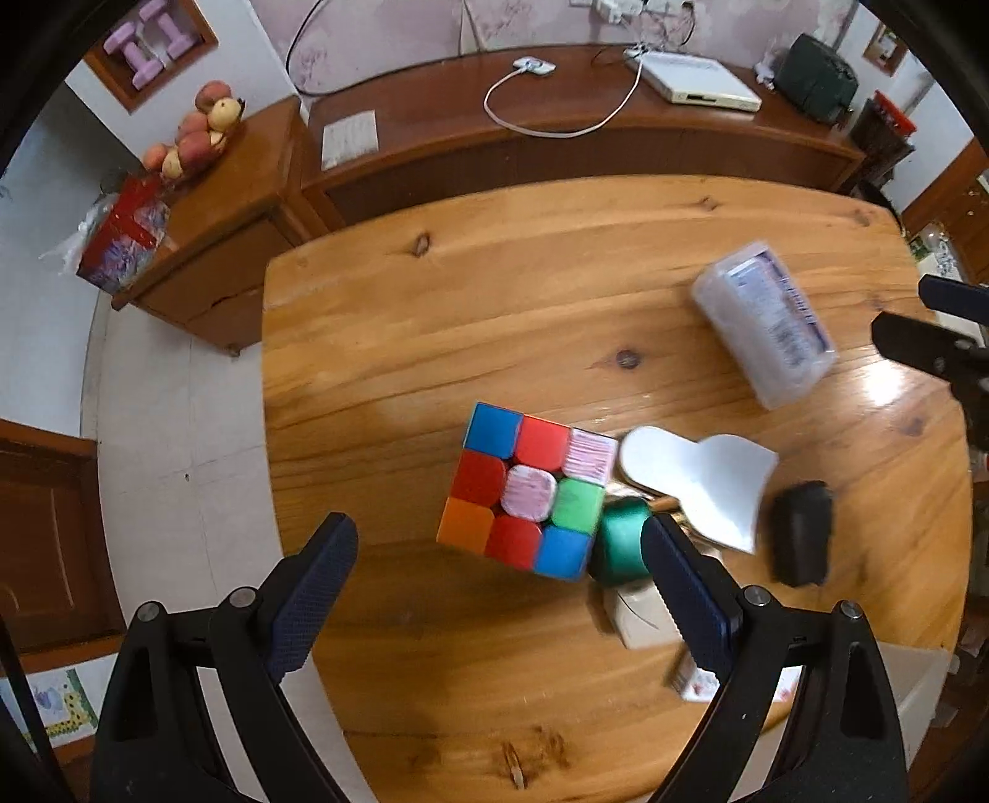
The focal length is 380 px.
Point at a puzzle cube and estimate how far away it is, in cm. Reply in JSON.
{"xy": [529, 487], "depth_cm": 13.0}
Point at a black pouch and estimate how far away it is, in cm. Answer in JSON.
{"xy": [800, 530], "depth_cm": 14.7}
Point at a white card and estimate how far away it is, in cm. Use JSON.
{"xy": [705, 487], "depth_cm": 15.8}
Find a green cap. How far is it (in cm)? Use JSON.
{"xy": [621, 546], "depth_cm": 14.1}
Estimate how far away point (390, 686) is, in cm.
16.6
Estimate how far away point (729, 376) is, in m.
0.188
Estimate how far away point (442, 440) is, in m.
0.190
